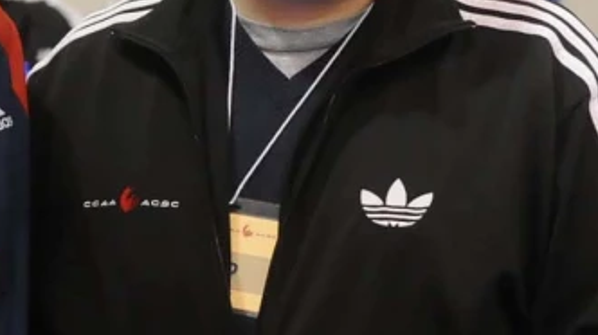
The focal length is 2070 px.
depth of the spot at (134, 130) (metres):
1.73
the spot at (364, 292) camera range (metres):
1.62
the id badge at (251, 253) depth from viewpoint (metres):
1.67
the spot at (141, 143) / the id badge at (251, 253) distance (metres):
0.13
